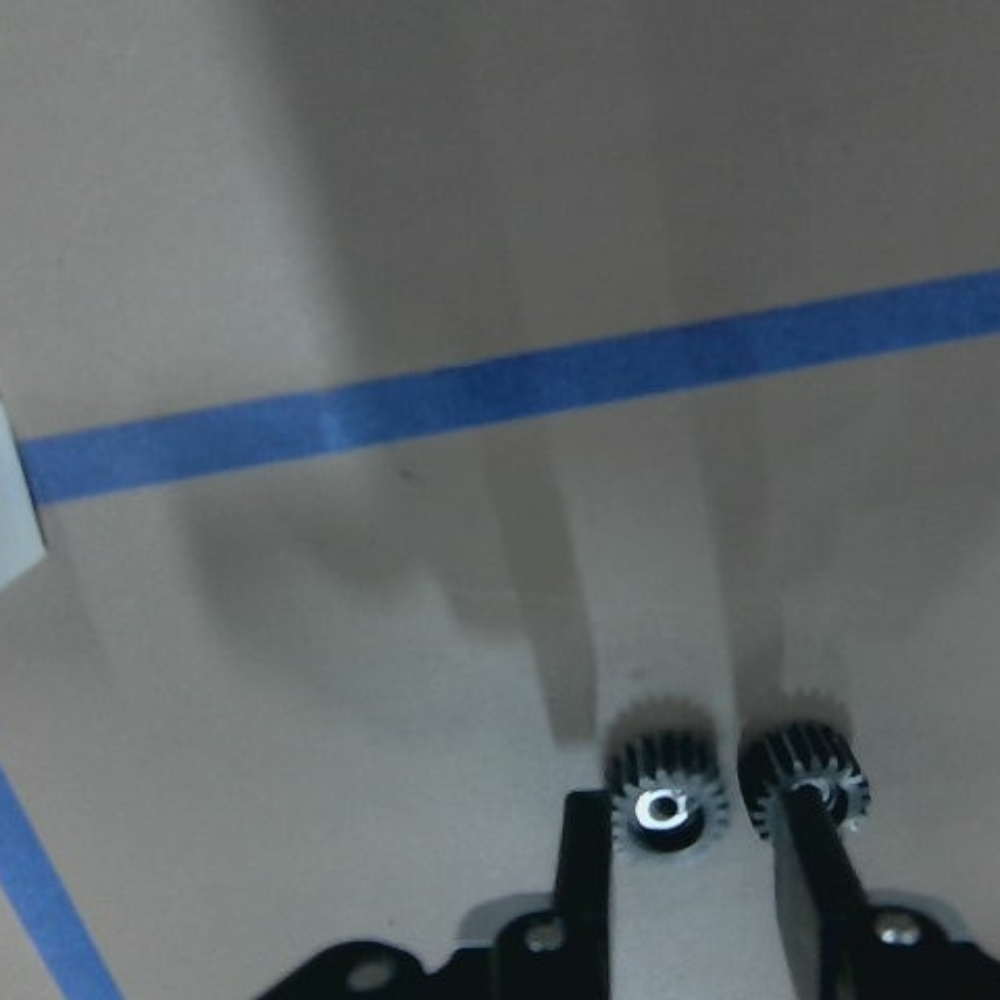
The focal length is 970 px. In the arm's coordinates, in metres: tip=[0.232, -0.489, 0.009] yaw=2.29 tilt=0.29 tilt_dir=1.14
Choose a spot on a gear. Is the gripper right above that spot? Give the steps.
Gear: at (801, 755)
Going straight down, the gripper lands at: (681, 810)
Gap right in the picture ~ 0.021 m
Gap up in the picture ~ 0.009 m
Picture right, in the arm's axes = (cos(yaw), sin(yaw)) = (cos(2.29), sin(2.29)) = (-0.659, 0.752)
Picture up, in the arm's axes = (-sin(yaw), cos(yaw)) = (-0.752, -0.659)
Move = gap right * picture right + gap up * picture up = 0.021 * (-0.659, 0.752) + 0.009 * (-0.752, -0.659) = (-0.021, 0.010) m
New position = tip + move = (0.232, -0.489) + (-0.021, 0.010) = (0.211, -0.479) m
Distance to move = sqrt((-0.021)**2 + 0.010**2) = 0.023 m
Lined up (within 0.02 m)? 0.023 >= 0.02, so no
